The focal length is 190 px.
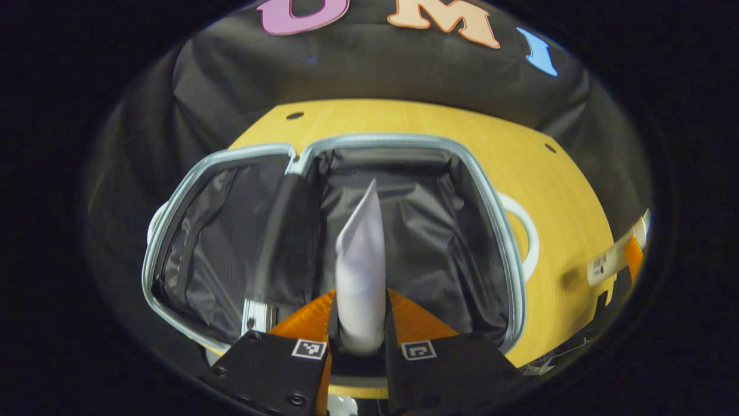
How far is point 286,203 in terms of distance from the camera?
176 mm

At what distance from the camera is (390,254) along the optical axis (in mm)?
212

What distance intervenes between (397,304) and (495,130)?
0.56 meters

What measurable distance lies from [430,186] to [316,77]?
0.51 meters

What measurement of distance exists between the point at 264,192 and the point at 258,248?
116 mm

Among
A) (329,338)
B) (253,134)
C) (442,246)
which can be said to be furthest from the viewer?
(253,134)

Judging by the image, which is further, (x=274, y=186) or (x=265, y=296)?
(x=274, y=186)

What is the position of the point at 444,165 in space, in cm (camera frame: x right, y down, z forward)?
(10.7, -7.0, 25.2)

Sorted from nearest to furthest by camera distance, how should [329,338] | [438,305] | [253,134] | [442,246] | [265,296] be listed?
1. [329,338]
2. [265,296]
3. [438,305]
4. [442,246]
5. [253,134]

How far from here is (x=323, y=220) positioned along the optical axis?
9.23 inches

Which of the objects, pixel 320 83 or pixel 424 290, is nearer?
pixel 424 290

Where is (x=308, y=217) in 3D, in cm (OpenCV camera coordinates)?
(-6.7, 1.2, 20.0)

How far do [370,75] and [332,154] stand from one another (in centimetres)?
40.4

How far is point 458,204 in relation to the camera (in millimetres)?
235

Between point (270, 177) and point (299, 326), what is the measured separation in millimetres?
231

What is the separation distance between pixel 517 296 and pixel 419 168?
21.8 cm

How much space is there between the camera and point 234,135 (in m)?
0.59

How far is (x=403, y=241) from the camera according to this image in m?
0.22

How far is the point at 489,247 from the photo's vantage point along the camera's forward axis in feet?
0.55

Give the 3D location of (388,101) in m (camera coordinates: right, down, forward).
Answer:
(0.060, -0.363, 0.493)

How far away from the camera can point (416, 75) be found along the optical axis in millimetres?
410

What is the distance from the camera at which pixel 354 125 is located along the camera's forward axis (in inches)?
15.91

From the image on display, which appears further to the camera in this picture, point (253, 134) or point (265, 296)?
point (253, 134)
